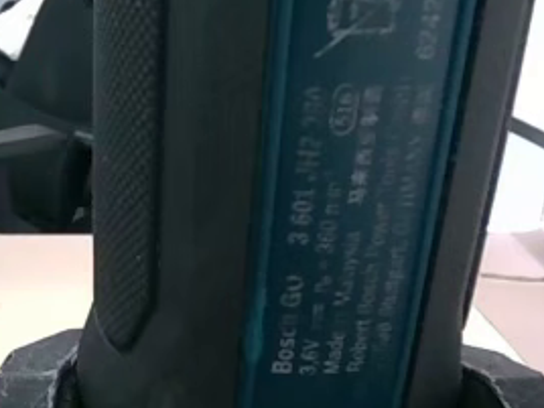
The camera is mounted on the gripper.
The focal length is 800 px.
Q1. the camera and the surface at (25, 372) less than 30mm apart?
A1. No

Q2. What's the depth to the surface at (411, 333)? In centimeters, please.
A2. 6.6cm

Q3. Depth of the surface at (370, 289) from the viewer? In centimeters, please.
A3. 6.3cm

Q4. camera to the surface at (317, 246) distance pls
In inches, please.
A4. 2.4in

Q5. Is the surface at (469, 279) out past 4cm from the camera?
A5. Yes

